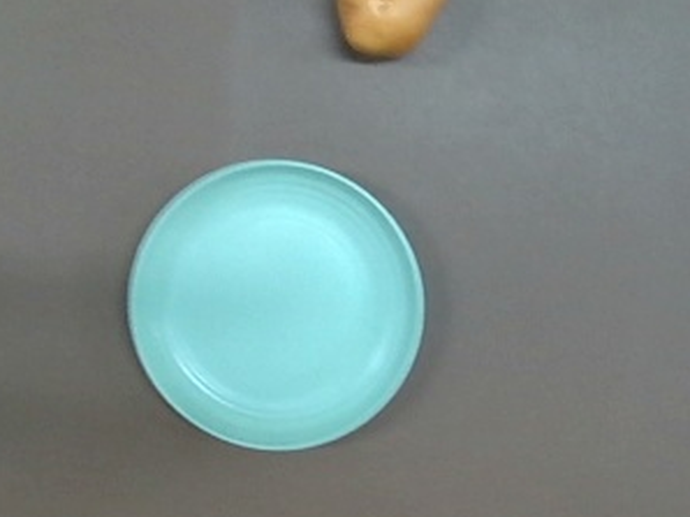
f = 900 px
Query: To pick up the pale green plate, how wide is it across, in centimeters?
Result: 19.9
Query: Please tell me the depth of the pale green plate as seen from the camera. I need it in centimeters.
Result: 61.6
